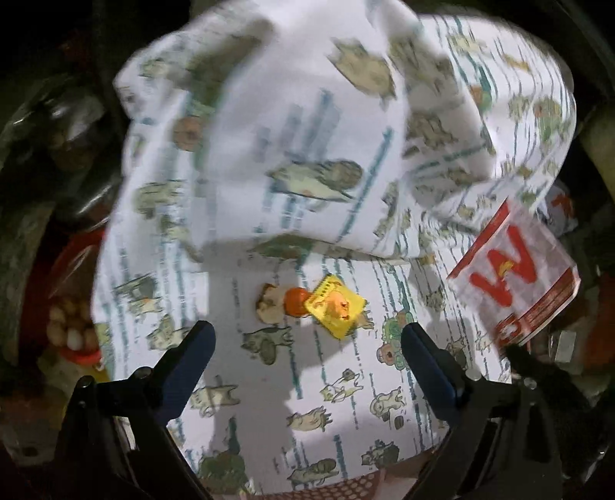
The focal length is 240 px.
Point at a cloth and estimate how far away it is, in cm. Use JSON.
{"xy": [269, 385], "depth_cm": 21.0}
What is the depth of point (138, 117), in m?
0.184
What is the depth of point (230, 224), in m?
0.140
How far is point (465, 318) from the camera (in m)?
0.293
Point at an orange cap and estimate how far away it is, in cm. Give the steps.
Pixel: (295, 301)
Endpoints: (295, 317), (297, 287)
Size in pixels = sqrt((297 - 295)^2 + (317 - 287)^2) = 30 px
True size ≈ 3.2 cm
Distance = focal length * true size / size in pixels = 240 * 3.2 / 30 = 25.6 cm
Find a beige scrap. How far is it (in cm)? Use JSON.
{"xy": [269, 304], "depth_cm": 24.6}
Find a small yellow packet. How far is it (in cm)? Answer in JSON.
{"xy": [335, 306], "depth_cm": 25.2}
